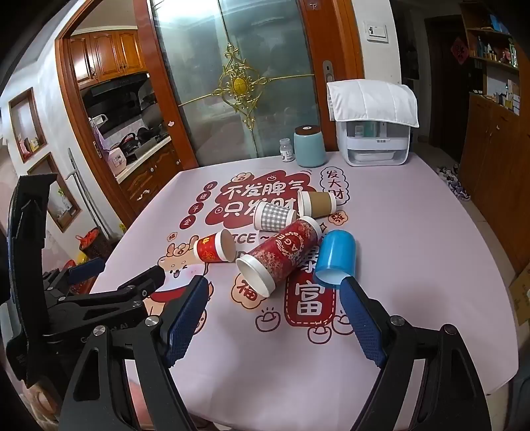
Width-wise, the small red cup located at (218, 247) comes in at 6.2 centimetres.
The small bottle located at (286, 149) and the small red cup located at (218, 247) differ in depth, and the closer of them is the small red cup.
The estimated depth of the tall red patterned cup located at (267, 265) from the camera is 33.0 centimetres.
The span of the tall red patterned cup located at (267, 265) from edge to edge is 7.1 centimetres.
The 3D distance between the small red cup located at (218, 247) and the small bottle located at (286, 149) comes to 50.1 centimetres.
